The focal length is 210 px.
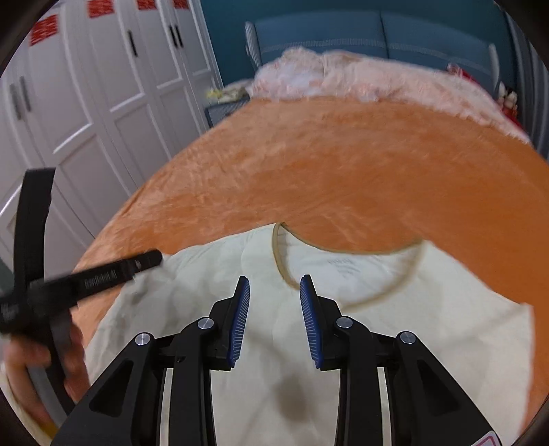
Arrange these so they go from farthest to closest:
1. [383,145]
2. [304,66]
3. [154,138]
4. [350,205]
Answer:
1. [154,138]
2. [304,66]
3. [383,145]
4. [350,205]

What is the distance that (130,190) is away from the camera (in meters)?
1.00

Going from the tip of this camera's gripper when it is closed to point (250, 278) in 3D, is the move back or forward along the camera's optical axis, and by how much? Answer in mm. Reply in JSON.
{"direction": "forward", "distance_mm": 109}

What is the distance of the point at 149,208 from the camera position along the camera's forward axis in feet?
1.39

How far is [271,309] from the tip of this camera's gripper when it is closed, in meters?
0.09

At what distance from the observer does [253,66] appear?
1229mm

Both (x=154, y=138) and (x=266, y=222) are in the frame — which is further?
(x=154, y=138)

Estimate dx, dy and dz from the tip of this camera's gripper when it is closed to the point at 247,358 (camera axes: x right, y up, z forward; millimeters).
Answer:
(-27, -81, 42)

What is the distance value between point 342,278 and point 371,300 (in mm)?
41

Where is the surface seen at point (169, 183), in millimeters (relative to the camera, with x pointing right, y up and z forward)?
(-271, 124, 489)

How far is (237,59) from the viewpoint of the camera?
4.351 ft

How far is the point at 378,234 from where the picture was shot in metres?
0.27

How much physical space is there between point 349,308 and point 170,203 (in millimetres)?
397

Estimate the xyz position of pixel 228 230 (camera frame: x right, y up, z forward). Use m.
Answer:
(-0.073, 0.002, 0.328)

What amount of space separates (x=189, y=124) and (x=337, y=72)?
109.4 centimetres

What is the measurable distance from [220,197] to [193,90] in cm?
146.9

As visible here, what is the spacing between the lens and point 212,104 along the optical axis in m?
1.44

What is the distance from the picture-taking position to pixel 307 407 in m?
0.13

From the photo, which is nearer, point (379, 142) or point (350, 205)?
point (350, 205)

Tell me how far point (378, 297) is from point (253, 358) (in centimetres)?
13.6

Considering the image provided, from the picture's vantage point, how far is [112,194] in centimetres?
87.9

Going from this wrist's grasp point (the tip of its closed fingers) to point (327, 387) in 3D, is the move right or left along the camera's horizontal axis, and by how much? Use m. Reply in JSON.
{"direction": "right", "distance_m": 0.044}

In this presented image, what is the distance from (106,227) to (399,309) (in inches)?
23.36

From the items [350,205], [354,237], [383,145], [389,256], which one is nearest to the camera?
[389,256]

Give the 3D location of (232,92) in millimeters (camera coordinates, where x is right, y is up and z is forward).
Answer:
(-321, 1040, 1330)

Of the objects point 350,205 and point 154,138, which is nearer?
point 350,205

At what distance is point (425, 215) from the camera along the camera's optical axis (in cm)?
27.0
